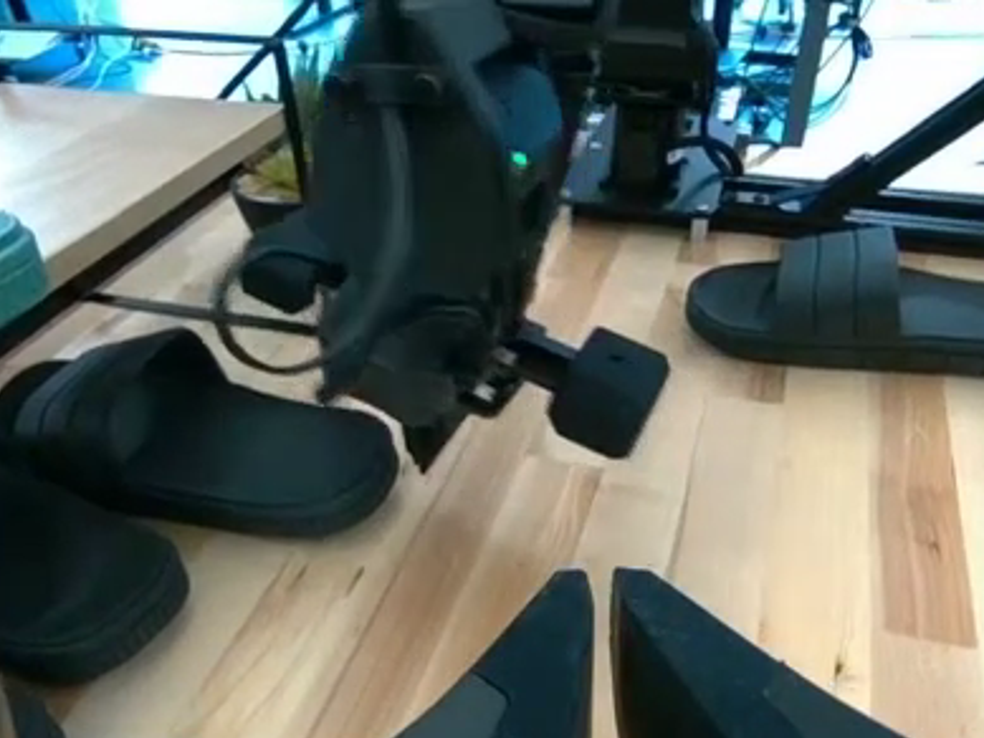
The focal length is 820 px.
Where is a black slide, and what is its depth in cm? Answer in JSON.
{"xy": [838, 312], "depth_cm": 47.8}
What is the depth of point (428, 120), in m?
0.215
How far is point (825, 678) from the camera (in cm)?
33.9
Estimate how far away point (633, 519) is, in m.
0.411
